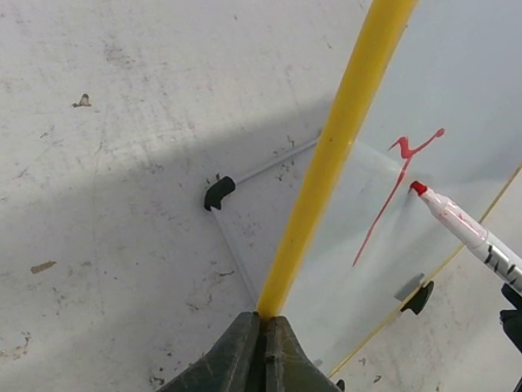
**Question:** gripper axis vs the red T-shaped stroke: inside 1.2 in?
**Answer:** no

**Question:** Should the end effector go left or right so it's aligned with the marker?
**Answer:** My answer: right.

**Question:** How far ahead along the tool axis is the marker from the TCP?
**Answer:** 1.6 in.

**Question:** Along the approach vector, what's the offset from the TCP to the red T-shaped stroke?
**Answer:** That'd be 2.1 in.

